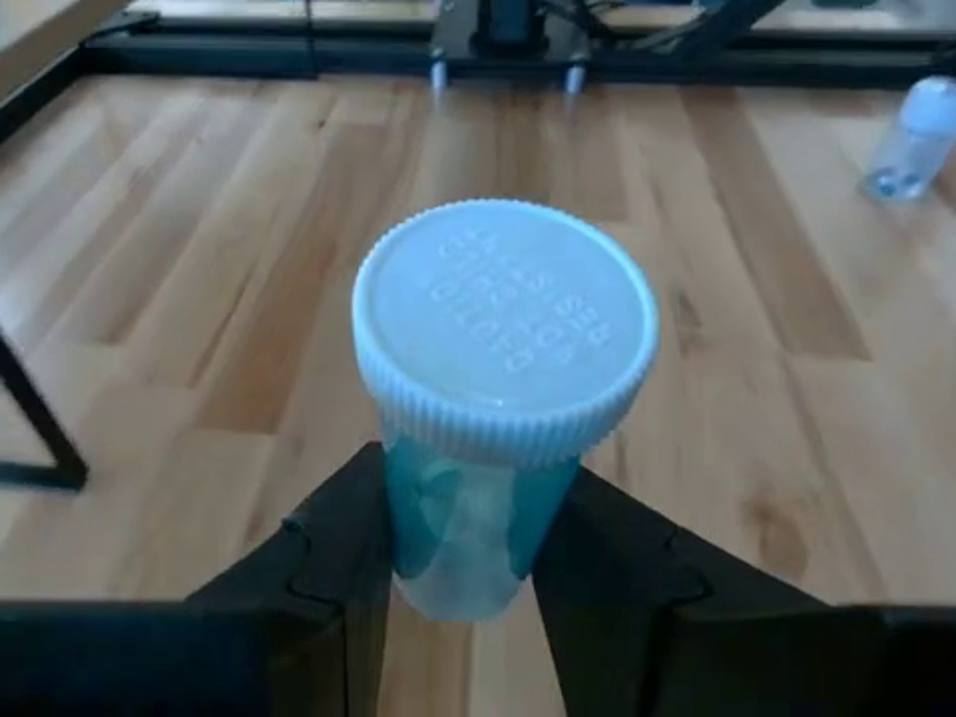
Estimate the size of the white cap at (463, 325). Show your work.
Real size ≈ 2.8 cm
Opposite edges: (352, 307), (651, 356)
Apparent size = √((651 − 352)² + (356 − 307)²) = 303 px
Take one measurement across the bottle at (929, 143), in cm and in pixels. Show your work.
Real size ≈ 3.3 cm
Opposite edges: (895, 124), (949, 154)
Apparent size = √((949 − 895)² + (154 − 124)²) = 62 px
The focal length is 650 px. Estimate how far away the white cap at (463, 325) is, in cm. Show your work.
Distance from the camera = focal length × real size ÷ apparent size = 650 × 2.8 ÷ 303 = 6.0 cm
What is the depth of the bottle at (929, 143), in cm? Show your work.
Distance from the camera = focal length × real size ÷ apparent size = 650 × 3.3 ÷ 62 = 34.6 cm
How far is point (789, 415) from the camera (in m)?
0.274
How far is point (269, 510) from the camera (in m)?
0.248
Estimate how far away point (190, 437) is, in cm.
27.4
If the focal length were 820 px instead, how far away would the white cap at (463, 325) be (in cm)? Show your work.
Distance from the camera = focal length × real size ÷ apparent size = 820 × 2.8 ÷ 303 = 7.6 cm
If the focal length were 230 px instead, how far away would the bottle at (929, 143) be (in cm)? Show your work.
Distance from the camera = focal length × real size ÷ apparent size = 230 × 3.3 ÷ 62 = 12.2 cm
